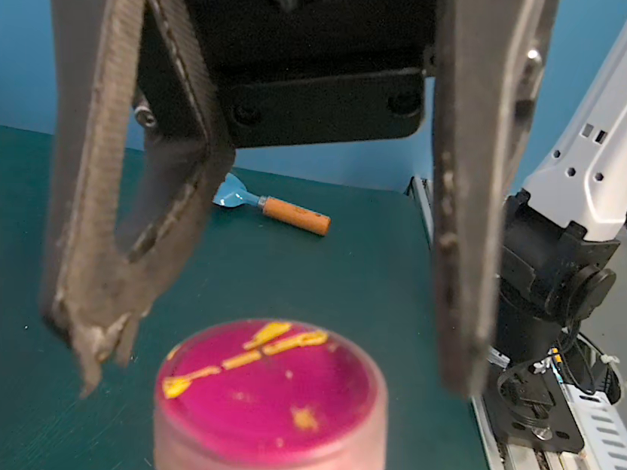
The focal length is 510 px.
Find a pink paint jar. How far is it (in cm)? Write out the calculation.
Position in the image: (270, 421)
Edge pixels: (155, 462), (384, 462)
Span in the image = 384 - 155 = 229 px
Real span ≈ 3.1 cm
Depth = focal length * real span / span in the image = 510 * 3.1 / 229 = 6.9 cm
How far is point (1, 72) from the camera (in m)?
0.709
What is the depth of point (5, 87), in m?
0.720
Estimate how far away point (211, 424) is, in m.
0.065
